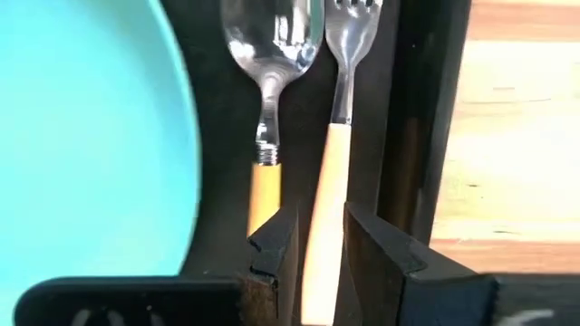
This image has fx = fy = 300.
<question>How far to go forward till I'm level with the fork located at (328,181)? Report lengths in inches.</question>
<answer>approx. 1.4 in</answer>
